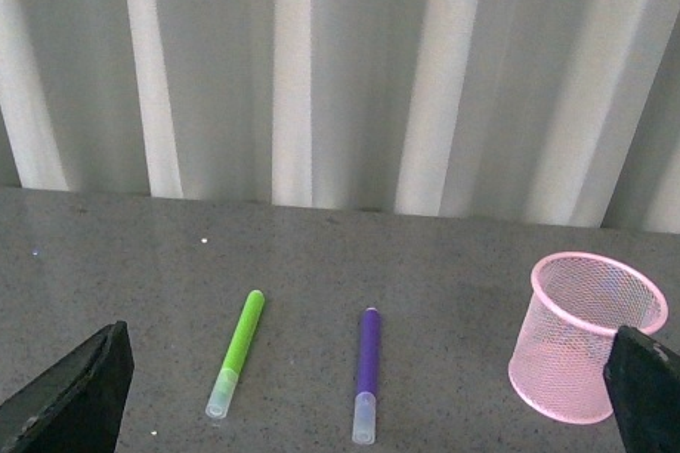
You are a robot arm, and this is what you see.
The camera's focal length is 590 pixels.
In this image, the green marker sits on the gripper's left.
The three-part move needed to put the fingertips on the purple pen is 31 mm to the right, 261 mm down and 229 mm forward.
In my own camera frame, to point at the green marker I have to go down.
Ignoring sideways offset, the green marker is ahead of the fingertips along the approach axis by 249 mm.
